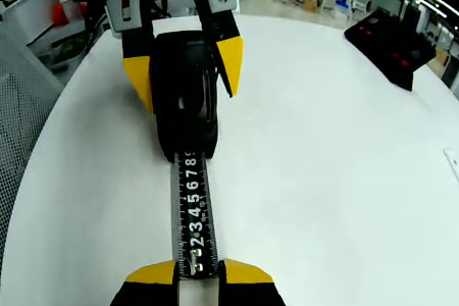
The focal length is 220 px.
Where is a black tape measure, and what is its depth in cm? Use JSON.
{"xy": [198, 261], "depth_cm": 11.3}
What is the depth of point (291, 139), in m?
0.186
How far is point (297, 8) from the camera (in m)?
2.787
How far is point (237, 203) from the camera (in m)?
0.149
